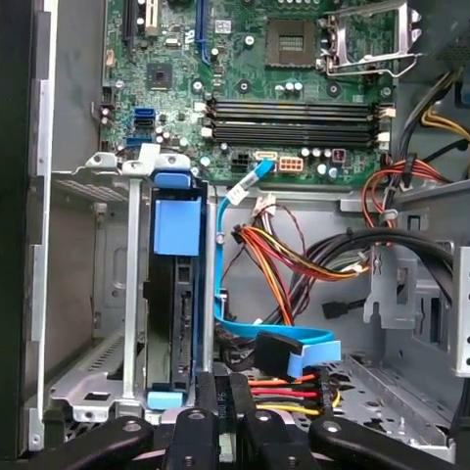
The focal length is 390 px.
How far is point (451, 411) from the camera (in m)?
0.24
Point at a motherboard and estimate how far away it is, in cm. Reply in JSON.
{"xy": [223, 82], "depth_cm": 32.7}
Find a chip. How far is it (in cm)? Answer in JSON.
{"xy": [291, 39], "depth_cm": 32.4}
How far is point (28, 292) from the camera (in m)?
0.17
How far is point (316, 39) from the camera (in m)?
0.32
